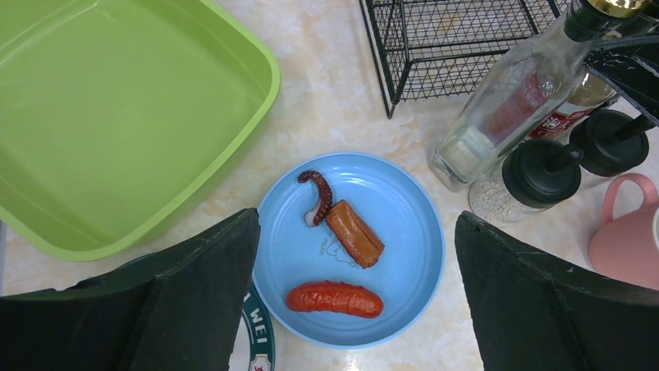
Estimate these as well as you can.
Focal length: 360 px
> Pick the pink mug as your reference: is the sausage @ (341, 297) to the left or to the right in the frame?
left
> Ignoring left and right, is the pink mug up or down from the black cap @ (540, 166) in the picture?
down
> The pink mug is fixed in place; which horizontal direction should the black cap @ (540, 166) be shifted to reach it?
right
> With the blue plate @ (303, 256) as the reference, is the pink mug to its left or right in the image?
right
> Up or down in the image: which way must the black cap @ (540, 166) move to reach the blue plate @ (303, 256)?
down
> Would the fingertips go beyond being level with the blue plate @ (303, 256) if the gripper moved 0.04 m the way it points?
no
